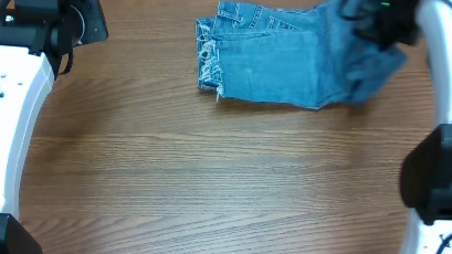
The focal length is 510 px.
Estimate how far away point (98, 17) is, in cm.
69.8
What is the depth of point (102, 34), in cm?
70.5
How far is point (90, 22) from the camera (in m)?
0.700
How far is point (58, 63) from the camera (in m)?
0.563
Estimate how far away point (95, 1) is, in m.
0.691
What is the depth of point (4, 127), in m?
0.471
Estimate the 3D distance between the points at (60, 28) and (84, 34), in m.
0.163
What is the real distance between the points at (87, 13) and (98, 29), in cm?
2.5
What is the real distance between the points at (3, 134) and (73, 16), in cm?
23.6
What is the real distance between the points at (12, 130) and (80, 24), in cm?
23.9
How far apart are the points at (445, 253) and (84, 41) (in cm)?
54.1
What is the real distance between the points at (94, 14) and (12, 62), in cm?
22.1
